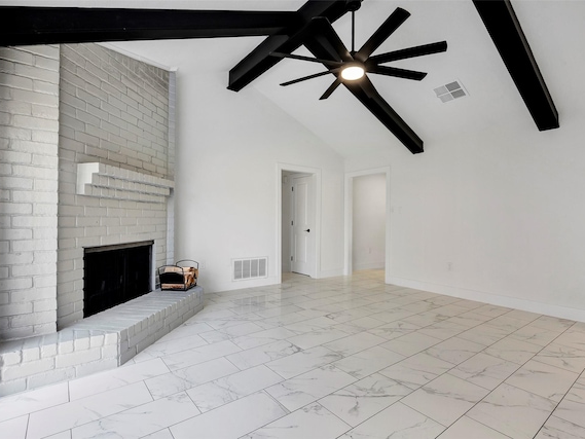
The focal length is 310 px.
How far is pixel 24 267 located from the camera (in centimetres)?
231

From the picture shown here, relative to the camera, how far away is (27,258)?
7.61 ft

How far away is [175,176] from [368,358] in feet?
11.1

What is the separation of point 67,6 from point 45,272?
2.03 m

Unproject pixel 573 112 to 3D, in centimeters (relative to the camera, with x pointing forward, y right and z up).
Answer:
(377, 331, 126)

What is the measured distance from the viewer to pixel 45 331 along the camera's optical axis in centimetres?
238

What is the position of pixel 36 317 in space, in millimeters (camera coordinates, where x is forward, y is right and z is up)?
(2349, -1944, -740)

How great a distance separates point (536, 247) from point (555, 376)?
218cm

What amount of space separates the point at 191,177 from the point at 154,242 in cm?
116

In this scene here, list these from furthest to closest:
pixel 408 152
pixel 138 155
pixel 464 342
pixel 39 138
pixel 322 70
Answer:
pixel 408 152, pixel 322 70, pixel 138 155, pixel 464 342, pixel 39 138

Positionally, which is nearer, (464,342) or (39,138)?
(39,138)

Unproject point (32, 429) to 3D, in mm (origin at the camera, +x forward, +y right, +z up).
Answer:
(1689, -1420, -1144)

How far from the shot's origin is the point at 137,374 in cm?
231

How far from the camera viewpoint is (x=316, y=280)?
5.95m

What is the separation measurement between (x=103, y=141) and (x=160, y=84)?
1.40m

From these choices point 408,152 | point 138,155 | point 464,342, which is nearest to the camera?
point 464,342

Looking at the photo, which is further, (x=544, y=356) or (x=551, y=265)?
(x=551, y=265)

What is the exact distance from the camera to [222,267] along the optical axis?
4906 millimetres

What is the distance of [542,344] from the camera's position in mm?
3026

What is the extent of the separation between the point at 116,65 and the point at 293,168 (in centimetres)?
319

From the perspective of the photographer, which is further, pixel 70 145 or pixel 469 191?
pixel 469 191

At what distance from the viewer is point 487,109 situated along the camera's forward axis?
13.7ft

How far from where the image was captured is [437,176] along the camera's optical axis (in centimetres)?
510
